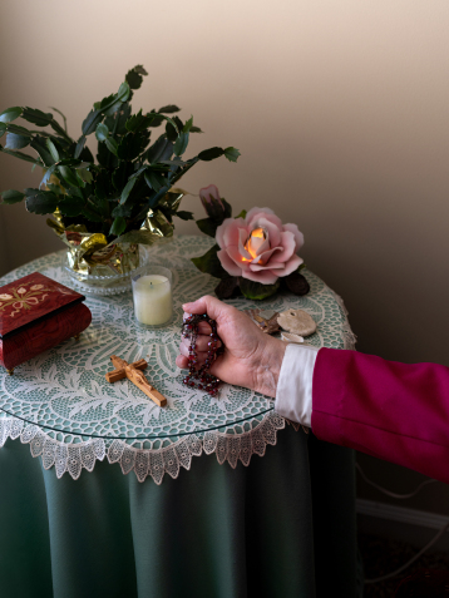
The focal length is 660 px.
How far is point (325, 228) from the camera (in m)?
1.124
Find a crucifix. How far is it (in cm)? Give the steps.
Location: (134, 377)
Opposite edges: (110, 359), (166, 401)
Size in pixels = sqrt((166 - 110)^2 + (401 - 359)^2) = 70 px
Physical size ≈ 8.0 cm
Distance = focal length * physical size / size in pixels = 660 * 8.0 / 70 = 75.4 cm
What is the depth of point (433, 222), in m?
1.068
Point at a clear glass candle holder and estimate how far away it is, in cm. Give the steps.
Location: (153, 296)
Opposite edges: (153, 266), (153, 327)
Size in pixels = 327 - 266 = 61 px
Physical size ≈ 8.0 cm
Distance = focal length * physical size / size in pixels = 660 * 8.0 / 61 = 86.6 cm
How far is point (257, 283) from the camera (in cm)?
92.8
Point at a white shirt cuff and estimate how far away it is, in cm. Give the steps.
Location: (296, 384)
Opposite edges: (294, 420), (299, 345)
Size in pixels = sqrt((299 - 294)^2 + (420 - 345)^2) = 75 px
Physical size ≈ 8.4 cm
Distance = focal length * physical size / size in pixels = 660 * 8.4 / 75 = 73.9 cm
